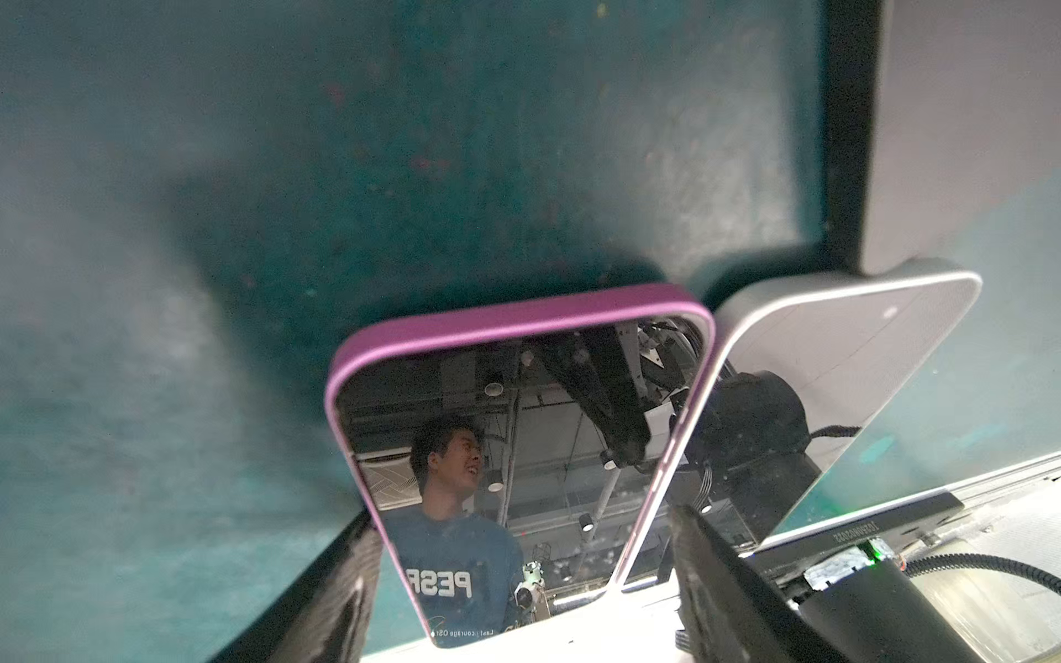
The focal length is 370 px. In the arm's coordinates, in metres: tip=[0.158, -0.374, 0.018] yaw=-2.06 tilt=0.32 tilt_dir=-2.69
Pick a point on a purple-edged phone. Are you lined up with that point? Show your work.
Purple-edged phone: pixel (517, 459)
Going straight down, the gripper lands at: (517, 516)
Offset right in the picture ≈ 0.001 m
Offset up in the picture ≈ 0.024 m
Picture right, in the arm's axes = (cos(yaw), sin(yaw)) = (cos(-2.06), sin(-2.06)) = (-0.470, -0.883)
Picture up, in the arm's axes = (-sin(yaw), cos(yaw)) = (0.883, -0.470)
Move = offset right · picture right + offset up · picture up = 0.001 · (-0.470, -0.883) + 0.024 · (0.883, -0.470) = (0.021, -0.012) m
Target = tip + move = (0.158, -0.374) + (0.021, -0.012) = (0.179, -0.386) m
Distance to move = √(0.021² + (-0.012)²) = 0.024 m
Lined up (within 0.02 m)? 0.024 ≥ 0.02, so no
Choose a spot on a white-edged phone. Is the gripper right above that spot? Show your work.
White-edged phone: pixel (832, 355)
Going straight down, the gripper lands at: (517, 516)
Offset right in the picture ≈ 0.081 m
Offset up in the picture ≈ 0.035 m
Picture right, in the arm's axes = (cos(yaw), sin(yaw)) = (cos(-2.06), sin(-2.06)) = (-0.470, -0.883)
Picture up, in the arm's axes = (-sin(yaw), cos(yaw)) = (0.883, -0.470)
Move = offset right · picture right + offset up · picture up = 0.081 · (-0.470, -0.883) + 0.035 · (0.883, -0.470) = (-0.007, -0.088) m
Target = tip + move = (0.158, -0.374) + (-0.007, -0.088) = (0.151, -0.462) m
Distance to move = √((-0.007)² + (-0.088)²) = 0.088 m
Lined up (within 0.02 m)? 0.088 ≥ 0.02, so no
